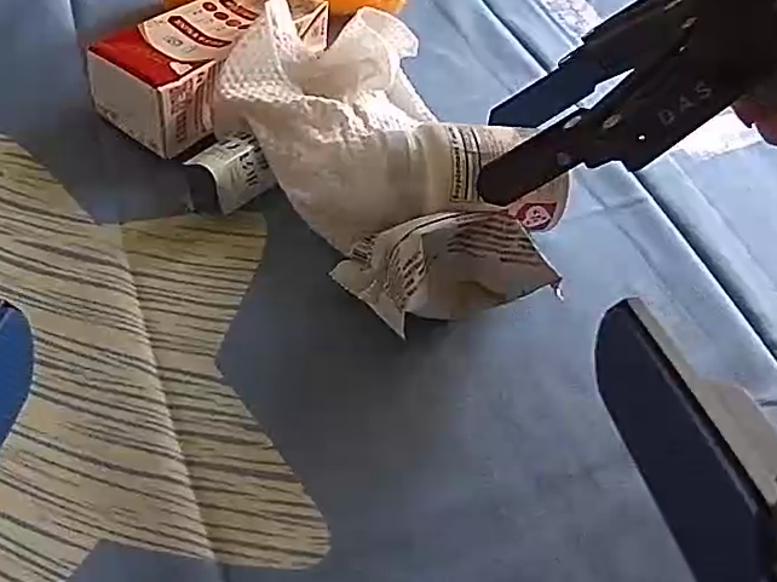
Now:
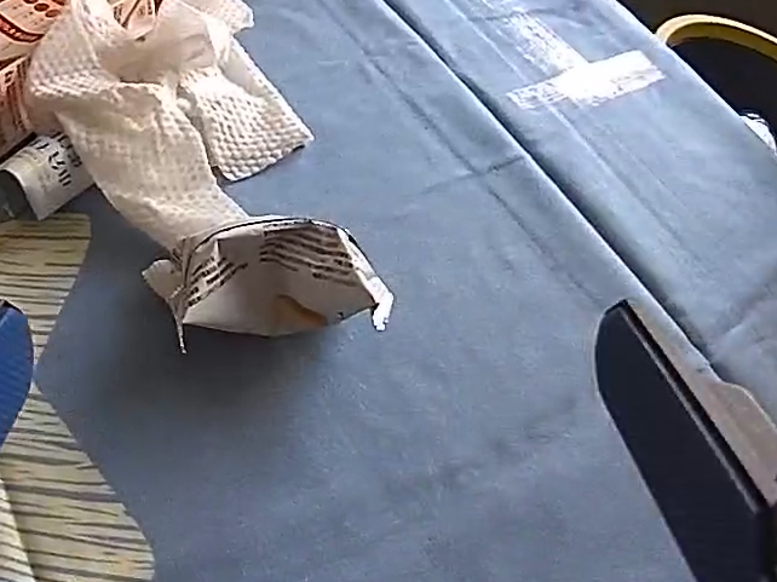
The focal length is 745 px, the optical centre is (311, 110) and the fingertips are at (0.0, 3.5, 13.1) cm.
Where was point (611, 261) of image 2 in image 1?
[720, 297]
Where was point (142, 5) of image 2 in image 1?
[317, 24]
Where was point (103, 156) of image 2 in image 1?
[290, 162]
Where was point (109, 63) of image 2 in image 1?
[294, 76]
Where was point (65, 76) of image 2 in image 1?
[254, 83]
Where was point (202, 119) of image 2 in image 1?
[381, 137]
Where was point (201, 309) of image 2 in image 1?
[403, 299]
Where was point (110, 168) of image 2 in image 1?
[297, 174]
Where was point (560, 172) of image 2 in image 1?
[678, 215]
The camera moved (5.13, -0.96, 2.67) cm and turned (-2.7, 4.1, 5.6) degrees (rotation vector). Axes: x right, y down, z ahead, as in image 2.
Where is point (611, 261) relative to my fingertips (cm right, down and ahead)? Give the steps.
In image 1: (720, 297)
Lens distortion: too large to triangulate
Depth by eye ≈ 30.9 cm
Right of the camera ≈ 13.4 cm
Down from the camera ≈ 6.8 cm
From the fingertips = (right, down, depth) - fingertips = (13.4, 6.8, 30.9) - (0.0, 3.5, 13.1) = (13.4, 3.3, 17.8) cm
Would closing now pinch that exact spot? no
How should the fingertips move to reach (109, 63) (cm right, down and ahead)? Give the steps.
In image 1: (294, 76)
Lens distortion: small
Without the rotation = (294, 76) rotated by (2.7, -4.1, -5.6) degrees = (235, 45)
Disparity in x = 235 - 109 = 126 px
Pixels from centre = 235 - 311 = -76 px
Depth = (focal length · move right - pixels from centre · move ahead) / disparity = (745 · 5.13 - (-76) · 2.67) / 126 = (3821.85 - (-202.92)) / 126 = 4024.77 / 126 = 31.9 cm
Right of the camera ≈ -8.9 cm
Down from the camera ≈ -2.1 cm
From the fingertips = (right, down, depth) - fingertips = (-8.9, -2.1, 31.9) - (0.0, 3.5, 13.1) = (-8.9, -5.6, 18.8) cm
Would closing now pinch that exact spot? no
